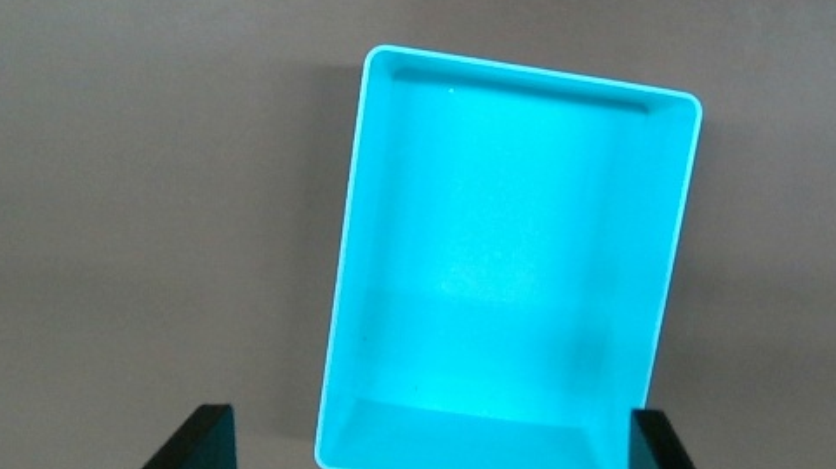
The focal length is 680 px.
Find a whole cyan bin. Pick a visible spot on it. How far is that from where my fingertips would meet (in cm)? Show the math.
Where the fingertips would meet: at (437, 423), depth ≈ 16.4 cm
Whole cyan bin: at (511, 289), depth ≈ 58.6 cm
Ahead = object depth - fingertip depth = 58.6 - 16.4 = 42.2 cm
Right of the fingertips ≈ 3.7 cm
Down from the fingertips ≈ 3.7 cm
Total distance = √(ahead² + right² + down²) = √(42.2² + 3.7² + 3.7²) = 42.5 cm
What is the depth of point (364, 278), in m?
0.557
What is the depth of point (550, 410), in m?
0.597
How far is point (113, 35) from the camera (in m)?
0.554
